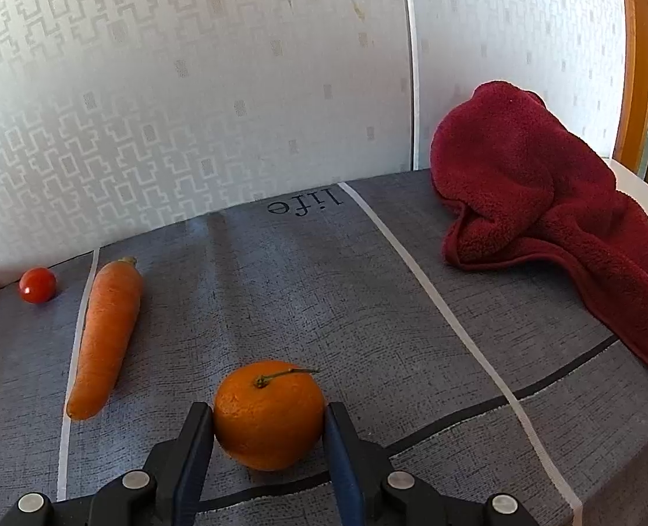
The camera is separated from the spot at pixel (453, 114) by 227 mm.
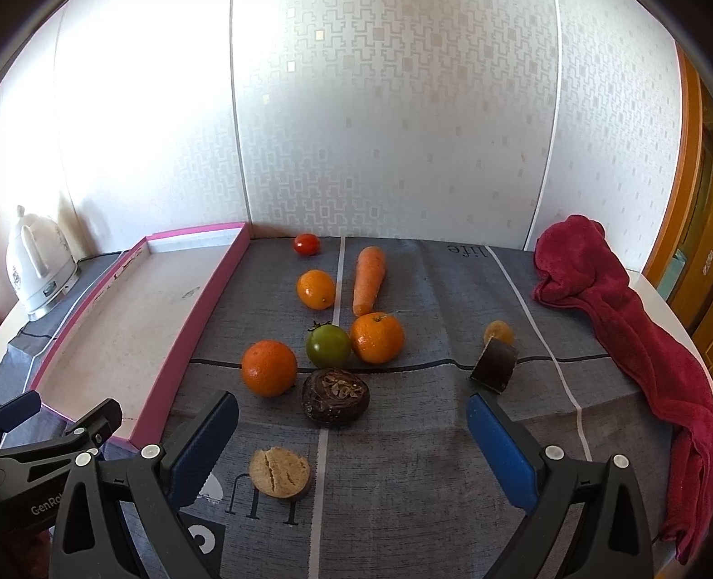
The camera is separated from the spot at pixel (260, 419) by 164 mm.
